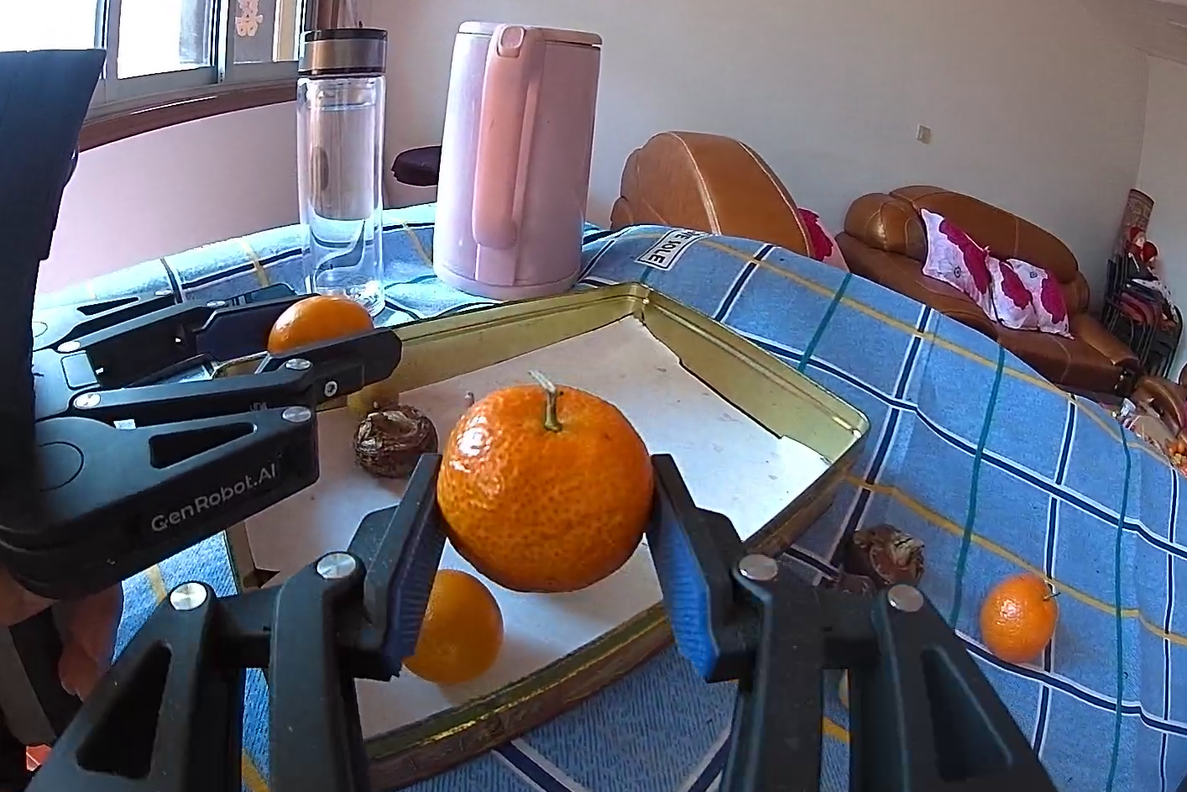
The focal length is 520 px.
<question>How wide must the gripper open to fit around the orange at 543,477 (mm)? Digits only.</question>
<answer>43</answer>
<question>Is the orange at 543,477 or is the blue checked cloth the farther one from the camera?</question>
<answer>blue checked cloth</answer>
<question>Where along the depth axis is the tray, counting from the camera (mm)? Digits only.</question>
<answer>275</answer>
